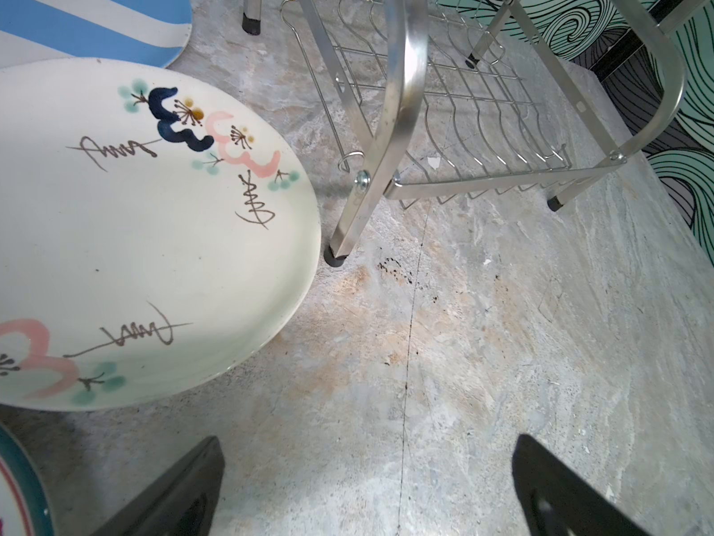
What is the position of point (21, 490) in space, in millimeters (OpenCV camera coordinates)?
(-125, 77, 114)

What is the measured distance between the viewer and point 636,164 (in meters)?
0.541

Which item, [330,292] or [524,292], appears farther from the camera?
[524,292]

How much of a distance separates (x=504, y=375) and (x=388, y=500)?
0.130 m

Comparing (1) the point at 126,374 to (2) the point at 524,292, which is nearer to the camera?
(1) the point at 126,374

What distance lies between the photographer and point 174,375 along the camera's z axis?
0.147 m

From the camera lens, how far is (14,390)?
124 millimetres

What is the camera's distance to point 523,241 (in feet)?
1.056

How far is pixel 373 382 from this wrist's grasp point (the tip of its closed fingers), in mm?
109

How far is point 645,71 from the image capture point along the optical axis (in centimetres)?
63.2

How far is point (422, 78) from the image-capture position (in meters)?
0.120

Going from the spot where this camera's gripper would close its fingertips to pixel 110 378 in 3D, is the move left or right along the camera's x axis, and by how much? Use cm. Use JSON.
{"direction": "left", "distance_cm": 11.5}

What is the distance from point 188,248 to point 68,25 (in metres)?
0.176

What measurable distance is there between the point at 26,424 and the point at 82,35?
23.2cm

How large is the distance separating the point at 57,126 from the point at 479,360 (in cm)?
31.3

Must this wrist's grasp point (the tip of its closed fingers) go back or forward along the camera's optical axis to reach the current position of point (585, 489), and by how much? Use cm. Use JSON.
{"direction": "back", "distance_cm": 2.6}

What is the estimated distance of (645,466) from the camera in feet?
0.849

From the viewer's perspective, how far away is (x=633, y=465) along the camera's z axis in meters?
0.255

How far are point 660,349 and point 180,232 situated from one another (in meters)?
0.504

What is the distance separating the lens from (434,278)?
10.02 inches

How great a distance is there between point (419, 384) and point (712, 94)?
80.1 centimetres

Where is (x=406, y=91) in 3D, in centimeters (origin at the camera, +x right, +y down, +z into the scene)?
(2.0, -6.5, 12.0)

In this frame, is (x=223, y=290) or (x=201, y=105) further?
(x=201, y=105)

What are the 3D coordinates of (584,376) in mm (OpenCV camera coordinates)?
(218, 97, 277)

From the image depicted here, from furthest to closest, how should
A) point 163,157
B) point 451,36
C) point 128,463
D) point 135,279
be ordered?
point 451,36, point 163,157, point 135,279, point 128,463

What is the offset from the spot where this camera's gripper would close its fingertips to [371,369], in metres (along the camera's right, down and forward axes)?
(0.007, 0.012, 0.110)

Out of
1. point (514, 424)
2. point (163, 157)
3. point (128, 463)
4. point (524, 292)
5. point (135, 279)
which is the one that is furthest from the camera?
point (524, 292)
